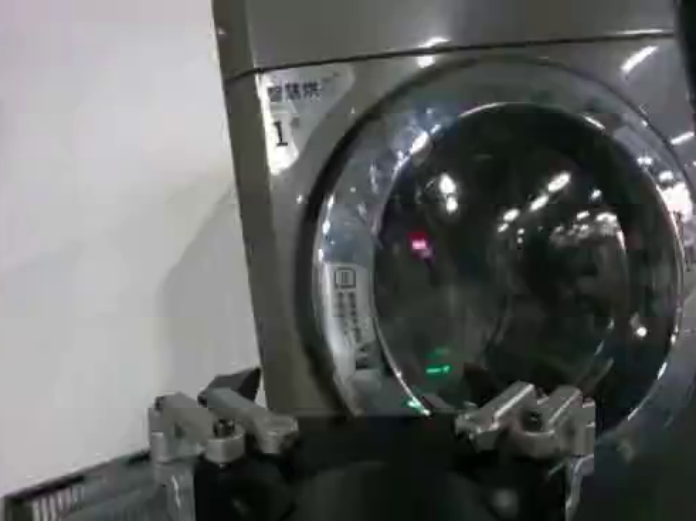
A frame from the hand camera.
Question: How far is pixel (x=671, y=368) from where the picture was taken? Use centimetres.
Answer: Roughly 61.8 cm.

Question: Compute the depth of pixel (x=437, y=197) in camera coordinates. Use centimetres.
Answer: Depth: 62.3 cm.

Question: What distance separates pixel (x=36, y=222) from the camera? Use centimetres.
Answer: 124.5 cm, roughly.

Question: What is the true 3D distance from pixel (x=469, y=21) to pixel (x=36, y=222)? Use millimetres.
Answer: ~1198 mm

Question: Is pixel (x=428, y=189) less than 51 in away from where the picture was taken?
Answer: Yes

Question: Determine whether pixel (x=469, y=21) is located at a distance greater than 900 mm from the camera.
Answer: No

